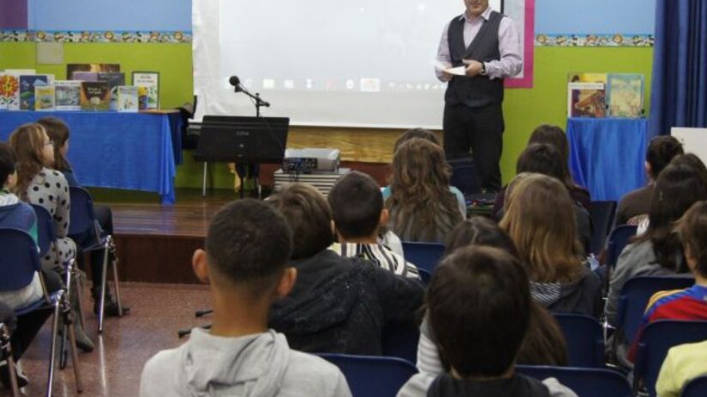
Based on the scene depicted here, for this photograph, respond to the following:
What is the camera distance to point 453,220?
4495mm

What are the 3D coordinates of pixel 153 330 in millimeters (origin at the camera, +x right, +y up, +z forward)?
(-972, -641, 5922)

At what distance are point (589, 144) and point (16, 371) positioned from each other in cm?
490

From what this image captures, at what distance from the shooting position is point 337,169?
7902 mm

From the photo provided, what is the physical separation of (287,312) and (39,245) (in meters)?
2.37

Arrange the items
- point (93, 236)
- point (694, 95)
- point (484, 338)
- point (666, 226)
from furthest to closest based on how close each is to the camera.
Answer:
point (694, 95) > point (93, 236) > point (666, 226) > point (484, 338)

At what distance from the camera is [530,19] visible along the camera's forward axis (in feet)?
29.1

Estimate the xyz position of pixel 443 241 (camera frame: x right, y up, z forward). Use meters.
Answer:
(0.32, -0.16, 4.44)

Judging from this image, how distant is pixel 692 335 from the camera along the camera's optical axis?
3115mm

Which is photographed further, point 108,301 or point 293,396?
point 108,301

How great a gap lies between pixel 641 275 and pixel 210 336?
6.87 ft

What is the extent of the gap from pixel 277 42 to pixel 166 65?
923 millimetres

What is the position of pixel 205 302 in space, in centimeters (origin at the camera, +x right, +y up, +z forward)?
(-80, -56, 655)

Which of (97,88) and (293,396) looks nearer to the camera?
(293,396)

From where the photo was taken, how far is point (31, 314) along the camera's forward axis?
4.69 m

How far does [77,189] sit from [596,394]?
352cm

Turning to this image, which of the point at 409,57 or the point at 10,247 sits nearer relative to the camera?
the point at 10,247

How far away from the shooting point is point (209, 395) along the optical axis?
6.80 feet

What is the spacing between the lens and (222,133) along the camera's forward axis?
7.91 metres

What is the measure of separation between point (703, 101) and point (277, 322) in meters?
5.78

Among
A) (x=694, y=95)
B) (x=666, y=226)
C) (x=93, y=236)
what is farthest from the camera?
(x=694, y=95)

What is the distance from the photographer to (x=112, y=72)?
8683 mm

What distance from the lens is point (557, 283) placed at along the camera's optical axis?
3438mm
